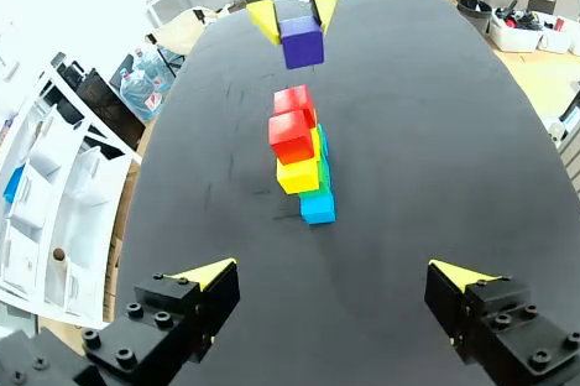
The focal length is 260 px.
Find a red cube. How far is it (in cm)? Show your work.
Location: (296, 98)
Edges: (275, 113), (312, 105)
Size in pixels = √((312 - 275)² + (113 - 105)²) = 38 px
Real size ≈ 3.5 cm
Depth = focal length · real size / size in pixels = 260 · 3.5 / 38 = 23.9 cm
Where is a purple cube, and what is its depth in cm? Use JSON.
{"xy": [301, 34], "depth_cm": 16.9}
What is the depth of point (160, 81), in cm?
174.0
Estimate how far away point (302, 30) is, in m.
0.17
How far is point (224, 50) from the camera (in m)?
0.54
